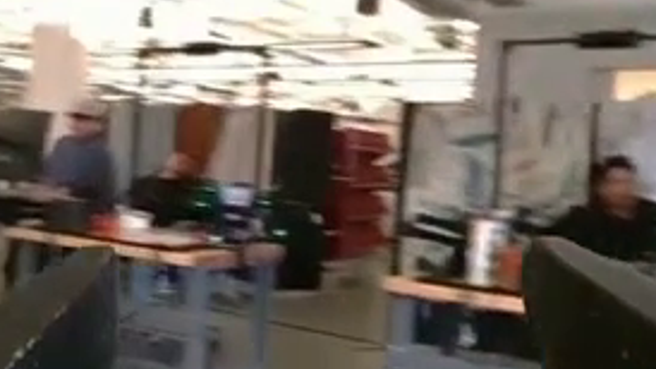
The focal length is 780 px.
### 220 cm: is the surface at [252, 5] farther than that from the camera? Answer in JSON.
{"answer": true}

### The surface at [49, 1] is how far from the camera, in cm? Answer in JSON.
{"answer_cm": 541.0}

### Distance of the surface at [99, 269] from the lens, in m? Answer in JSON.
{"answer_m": 0.095}

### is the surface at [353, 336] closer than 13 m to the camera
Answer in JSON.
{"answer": true}

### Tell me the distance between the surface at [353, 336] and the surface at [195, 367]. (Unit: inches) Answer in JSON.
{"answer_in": 93.8}

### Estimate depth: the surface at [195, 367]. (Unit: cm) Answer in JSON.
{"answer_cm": 361.1}

